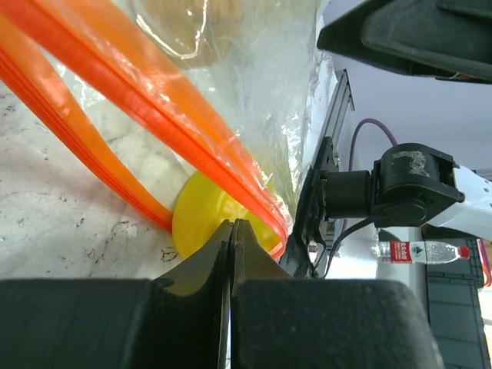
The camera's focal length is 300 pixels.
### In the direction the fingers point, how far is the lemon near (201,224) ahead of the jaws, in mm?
5

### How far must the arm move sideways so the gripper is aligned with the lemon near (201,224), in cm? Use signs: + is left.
+1.7

